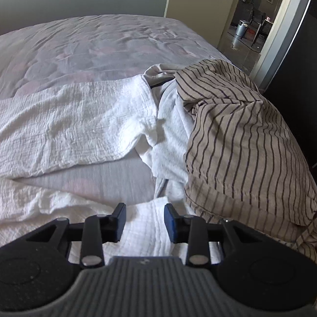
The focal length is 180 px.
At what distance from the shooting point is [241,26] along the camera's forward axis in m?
2.928

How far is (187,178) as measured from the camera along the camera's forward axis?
0.248 meters

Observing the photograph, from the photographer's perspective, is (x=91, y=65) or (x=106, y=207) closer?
(x=106, y=207)

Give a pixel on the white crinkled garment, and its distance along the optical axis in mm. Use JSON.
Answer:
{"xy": [52, 129], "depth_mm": 311}

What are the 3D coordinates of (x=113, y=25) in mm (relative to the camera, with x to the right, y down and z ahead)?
(-208, -668, 716)

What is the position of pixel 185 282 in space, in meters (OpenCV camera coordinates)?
(0.009, 0.037, 0.046)

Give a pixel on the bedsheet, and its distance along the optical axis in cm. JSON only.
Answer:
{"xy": [76, 49], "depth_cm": 51.1}

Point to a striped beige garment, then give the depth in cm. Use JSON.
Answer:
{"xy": [242, 136], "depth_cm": 21.7}

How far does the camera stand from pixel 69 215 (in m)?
0.234

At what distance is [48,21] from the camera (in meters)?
1.171

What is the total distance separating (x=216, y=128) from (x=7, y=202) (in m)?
0.339

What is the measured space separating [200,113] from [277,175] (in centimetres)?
13.2

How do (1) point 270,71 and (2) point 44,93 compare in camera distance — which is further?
(1) point 270,71

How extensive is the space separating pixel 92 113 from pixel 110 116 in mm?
45

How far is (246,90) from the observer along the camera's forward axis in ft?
0.739

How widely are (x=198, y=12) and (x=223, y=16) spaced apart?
0.358 m

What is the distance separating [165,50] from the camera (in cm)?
58.1

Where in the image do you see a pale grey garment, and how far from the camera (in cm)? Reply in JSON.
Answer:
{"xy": [171, 136], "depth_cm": 28.4}

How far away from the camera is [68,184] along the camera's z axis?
26.2cm

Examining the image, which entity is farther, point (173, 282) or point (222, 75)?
point (222, 75)

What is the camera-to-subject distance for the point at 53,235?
67mm
